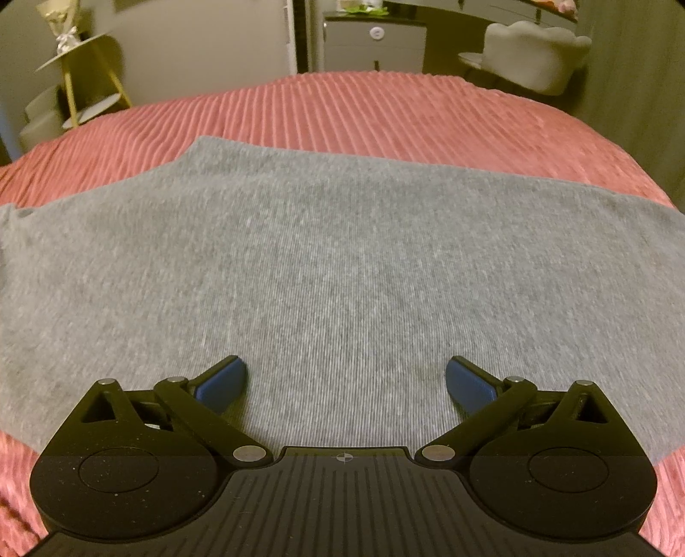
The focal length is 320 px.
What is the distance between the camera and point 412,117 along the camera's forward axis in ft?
1.027

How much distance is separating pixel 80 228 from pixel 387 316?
254 mm

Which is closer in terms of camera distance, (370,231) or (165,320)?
(165,320)

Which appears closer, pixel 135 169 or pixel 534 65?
pixel 135 169

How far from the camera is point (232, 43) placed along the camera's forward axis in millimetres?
1288

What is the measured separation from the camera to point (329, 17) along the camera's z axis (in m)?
0.962

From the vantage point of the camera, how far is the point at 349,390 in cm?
13.2

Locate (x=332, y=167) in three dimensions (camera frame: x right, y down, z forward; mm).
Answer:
(-7, -82, 211)

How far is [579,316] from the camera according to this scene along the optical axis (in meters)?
0.153

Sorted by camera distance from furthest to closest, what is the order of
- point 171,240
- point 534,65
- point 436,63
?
point 436,63 → point 534,65 → point 171,240

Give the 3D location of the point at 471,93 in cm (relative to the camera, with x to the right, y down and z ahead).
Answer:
(18.8, -28.0, 37.7)

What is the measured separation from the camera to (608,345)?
141 millimetres

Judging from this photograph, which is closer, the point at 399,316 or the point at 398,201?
the point at 399,316

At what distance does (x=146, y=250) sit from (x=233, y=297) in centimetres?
8.2

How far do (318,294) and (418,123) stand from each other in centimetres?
25.0

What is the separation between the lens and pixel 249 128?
29.7 centimetres

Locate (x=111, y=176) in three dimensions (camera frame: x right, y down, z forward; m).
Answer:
(-0.243, -0.114, 0.255)

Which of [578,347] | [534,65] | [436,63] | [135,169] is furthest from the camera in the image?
[436,63]

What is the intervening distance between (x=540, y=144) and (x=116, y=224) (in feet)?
1.468

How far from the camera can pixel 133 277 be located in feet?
0.558

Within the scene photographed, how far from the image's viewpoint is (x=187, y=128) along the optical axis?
308mm

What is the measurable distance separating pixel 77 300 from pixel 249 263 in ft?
0.424

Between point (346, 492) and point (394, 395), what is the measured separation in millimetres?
83
